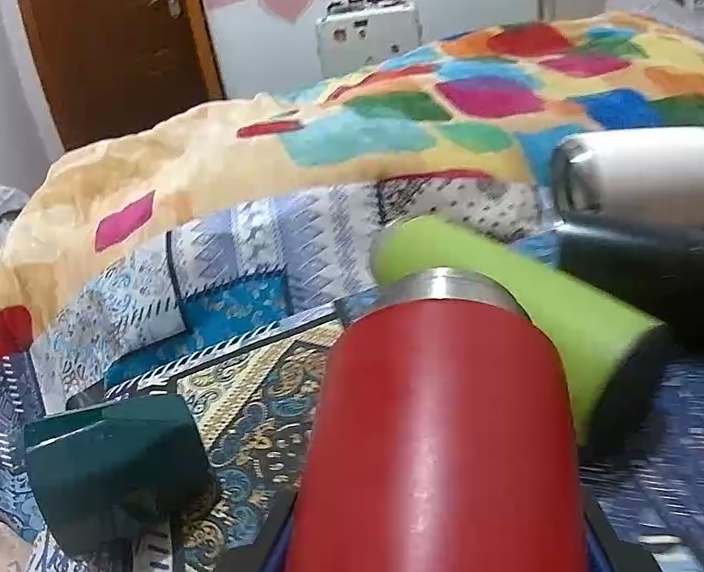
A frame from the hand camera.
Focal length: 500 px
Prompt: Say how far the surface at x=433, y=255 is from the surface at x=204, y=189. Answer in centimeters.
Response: About 36.0 cm

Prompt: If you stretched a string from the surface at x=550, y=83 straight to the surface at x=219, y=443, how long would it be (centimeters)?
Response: About 80.0 cm

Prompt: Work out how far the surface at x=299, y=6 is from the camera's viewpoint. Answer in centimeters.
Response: About 178.4 cm

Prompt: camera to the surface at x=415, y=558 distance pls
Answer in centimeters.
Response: About 6.7 cm

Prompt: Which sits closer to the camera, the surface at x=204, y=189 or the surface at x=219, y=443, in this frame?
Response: The surface at x=219, y=443

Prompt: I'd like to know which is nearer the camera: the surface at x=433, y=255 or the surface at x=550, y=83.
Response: The surface at x=433, y=255

